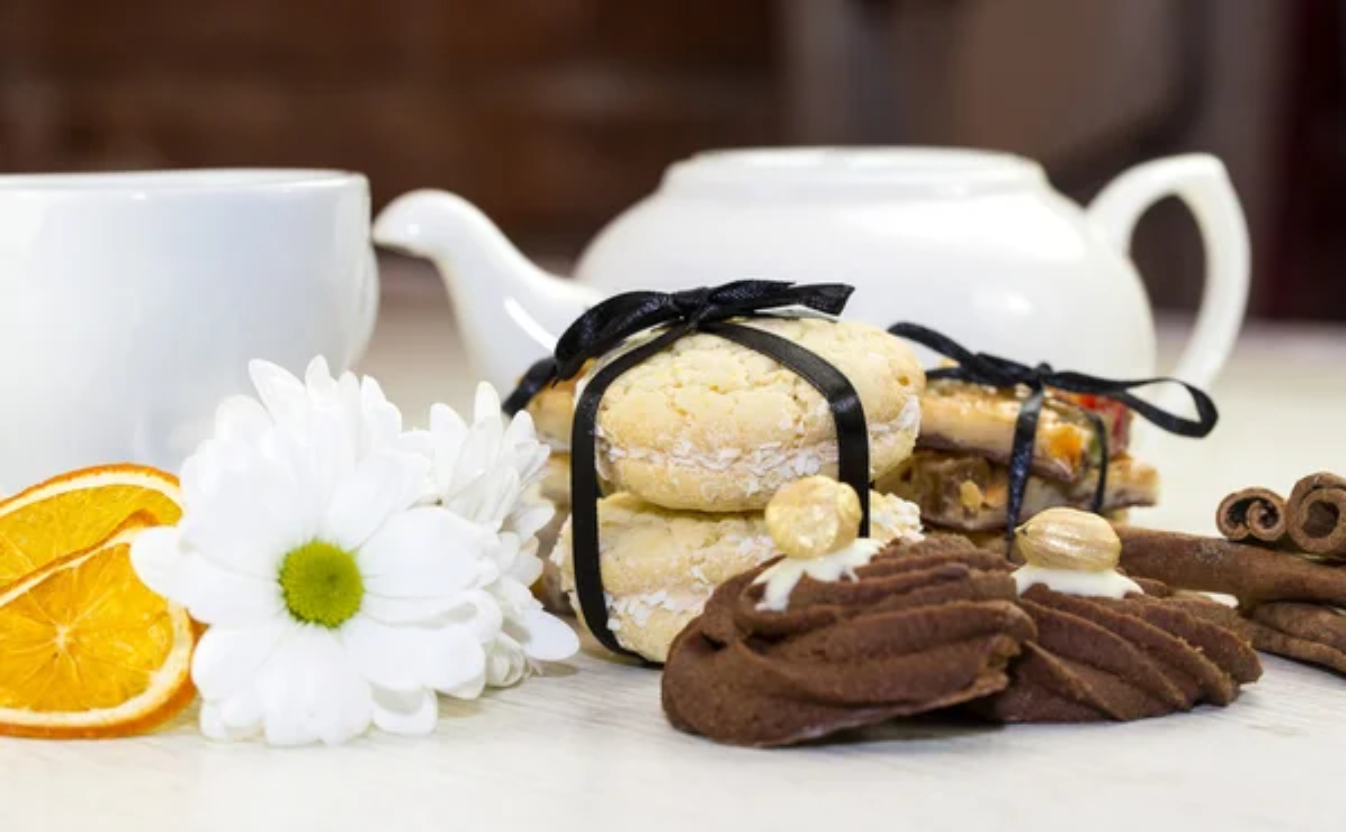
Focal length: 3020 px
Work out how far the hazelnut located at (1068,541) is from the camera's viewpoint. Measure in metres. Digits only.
0.448

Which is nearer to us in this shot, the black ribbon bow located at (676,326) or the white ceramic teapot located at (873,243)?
black ribbon bow

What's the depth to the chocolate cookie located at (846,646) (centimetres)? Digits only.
42.5

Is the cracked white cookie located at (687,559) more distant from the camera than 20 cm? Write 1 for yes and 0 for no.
1

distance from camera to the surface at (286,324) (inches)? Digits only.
20.1

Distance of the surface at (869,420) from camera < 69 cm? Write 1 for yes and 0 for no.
1

